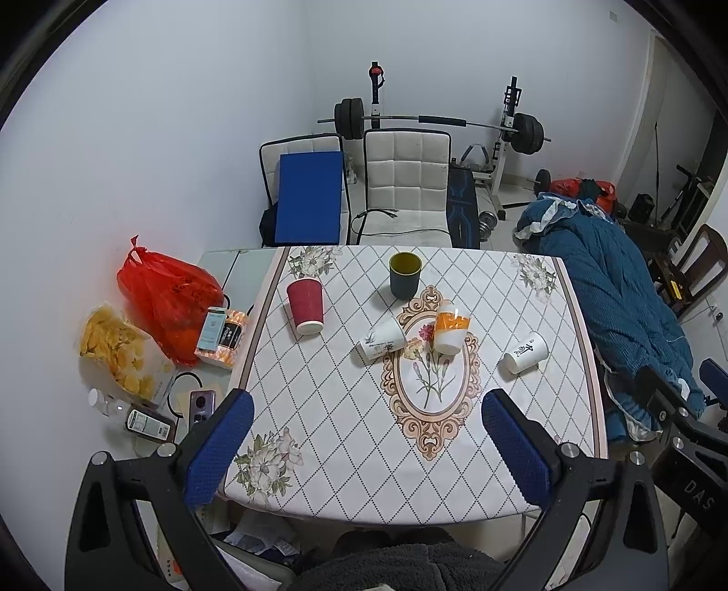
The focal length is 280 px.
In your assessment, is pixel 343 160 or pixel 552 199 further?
pixel 552 199

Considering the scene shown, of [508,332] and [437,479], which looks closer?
[437,479]

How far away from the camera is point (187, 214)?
2.372ft

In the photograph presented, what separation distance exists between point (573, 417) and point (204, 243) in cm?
120.7

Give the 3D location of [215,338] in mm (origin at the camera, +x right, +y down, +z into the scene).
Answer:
(-346, 69, 573)

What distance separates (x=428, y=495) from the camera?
0.43 m

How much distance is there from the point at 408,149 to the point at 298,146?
1.670ft

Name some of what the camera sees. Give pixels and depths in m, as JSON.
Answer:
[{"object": "tabletop", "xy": [346, 459], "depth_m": 0.483}]

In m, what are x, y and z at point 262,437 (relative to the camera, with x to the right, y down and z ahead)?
(-0.217, 0.270, 0.512)

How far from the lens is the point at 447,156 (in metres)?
1.10

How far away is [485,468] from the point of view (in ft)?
1.47

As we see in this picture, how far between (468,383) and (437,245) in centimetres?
78.2

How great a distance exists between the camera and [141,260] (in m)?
0.48

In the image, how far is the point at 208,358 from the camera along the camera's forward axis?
0.57m

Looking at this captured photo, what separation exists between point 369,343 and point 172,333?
0.48 metres

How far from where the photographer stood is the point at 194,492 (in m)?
0.06

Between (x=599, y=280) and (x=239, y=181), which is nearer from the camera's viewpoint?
(x=239, y=181)

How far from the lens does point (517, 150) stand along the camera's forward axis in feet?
5.29
